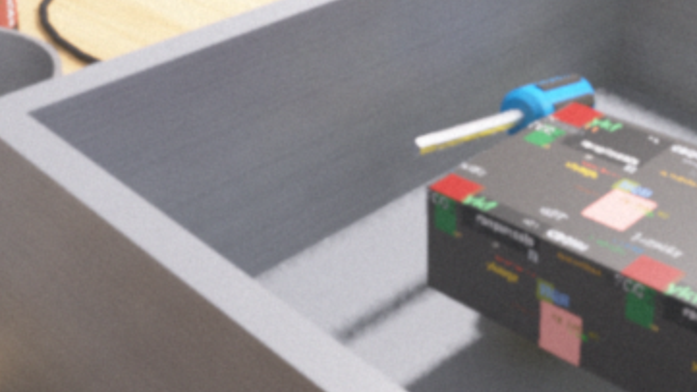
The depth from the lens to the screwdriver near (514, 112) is 19 inches.
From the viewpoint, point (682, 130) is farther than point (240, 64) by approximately 8 inches.
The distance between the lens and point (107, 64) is 15 inches.
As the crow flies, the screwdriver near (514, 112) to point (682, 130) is 6 inches.
